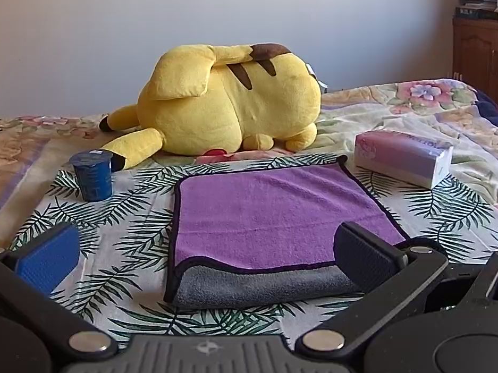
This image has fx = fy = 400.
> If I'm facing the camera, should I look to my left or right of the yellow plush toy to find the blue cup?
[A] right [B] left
A
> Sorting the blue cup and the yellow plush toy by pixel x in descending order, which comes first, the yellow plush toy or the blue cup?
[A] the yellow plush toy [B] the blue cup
A
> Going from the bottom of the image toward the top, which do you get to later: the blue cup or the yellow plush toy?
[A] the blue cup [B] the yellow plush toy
B
